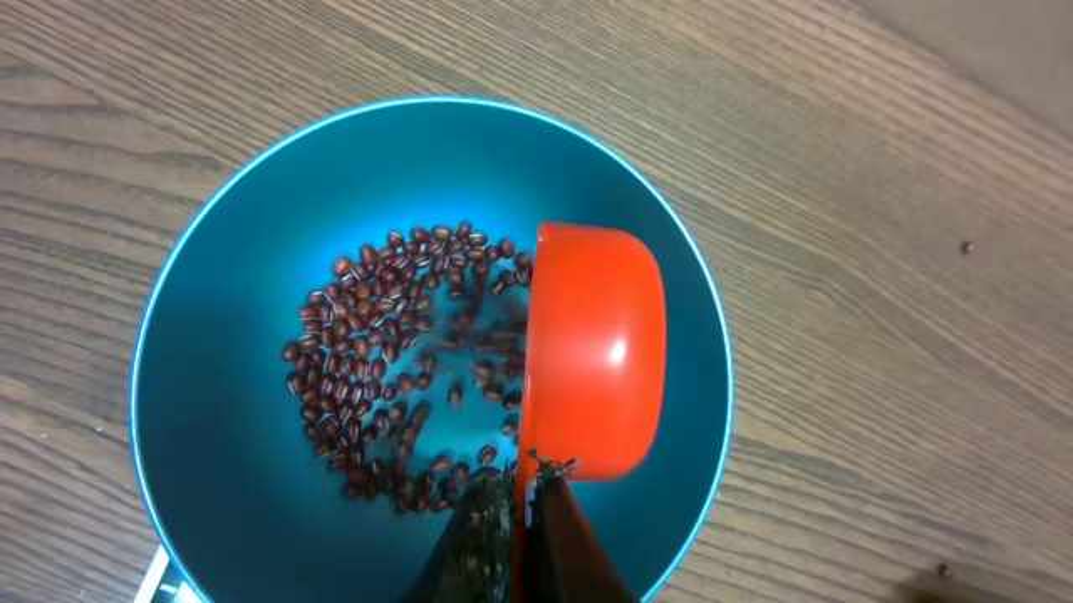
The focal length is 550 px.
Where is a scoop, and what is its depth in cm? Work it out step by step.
Pixel: (597, 310)
Endpoints: (527, 370), (663, 381)
Span in the image = sqrt((663 - 527)^2 + (381 - 370)^2) = 136 px
Real span: about 3.0 cm
Distance from the camera = focal length * real span / span in the image = 550 * 3.0 / 136 = 12.1 cm
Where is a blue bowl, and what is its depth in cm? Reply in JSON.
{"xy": [430, 159], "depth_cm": 18.2}
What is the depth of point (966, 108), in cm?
32.4
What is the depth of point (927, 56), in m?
0.322
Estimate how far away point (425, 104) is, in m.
0.155
